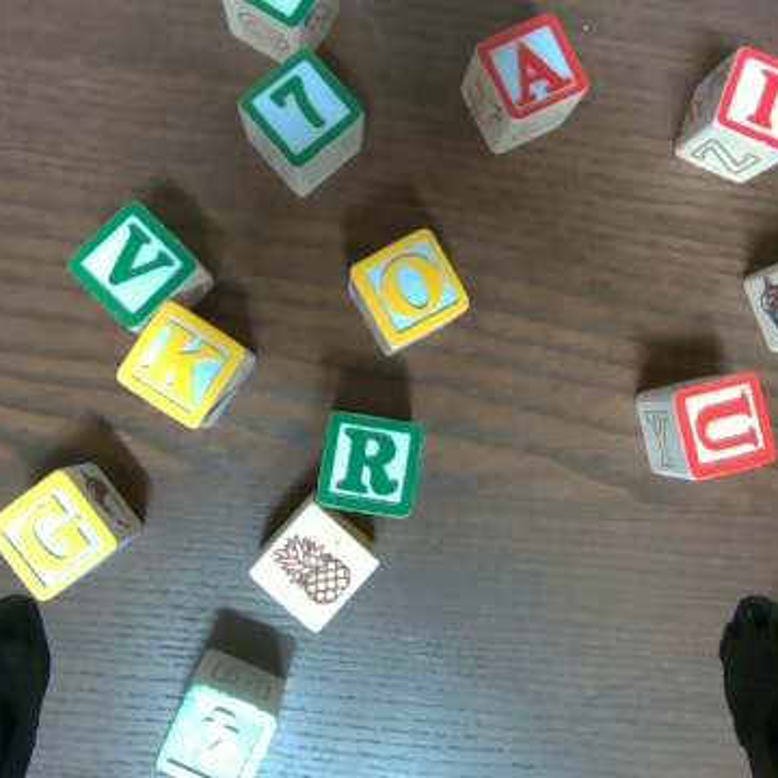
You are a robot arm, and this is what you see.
Quick one: is the pineapple block located at x=318, y=560 leftward of the tool tip? Return JSON. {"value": true}
Please estimate the fingertips' distance from the wooden block located at x=59, y=530. Measure in cm. A rough figure will do. Return JSON. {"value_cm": 15}
Looking at the gripper, is the yellow-edged block located at x=184, y=368 off to its left or its right? Return JSON. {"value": "left"}
Forward gap along the gripper's pointing direction between gripper tips and the pineapple block located at x=318, y=560? Measure in cm. A rough figure will do. Return JSON. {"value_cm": 10}
Determine the axial distance between the fingertips and the yellow-edged block located at x=184, y=368. Measure in cm. A rough figure will do. Return JSON. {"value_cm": 13}
